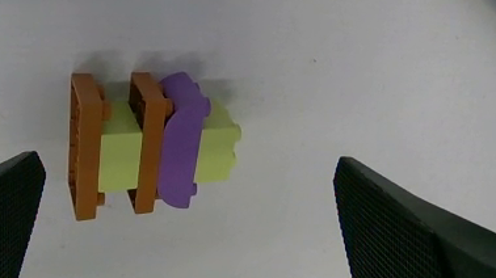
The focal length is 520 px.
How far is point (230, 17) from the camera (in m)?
0.26
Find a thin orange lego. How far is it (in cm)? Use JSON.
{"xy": [151, 108], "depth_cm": 23.2}
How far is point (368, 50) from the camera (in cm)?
30.1
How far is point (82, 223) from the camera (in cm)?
28.7
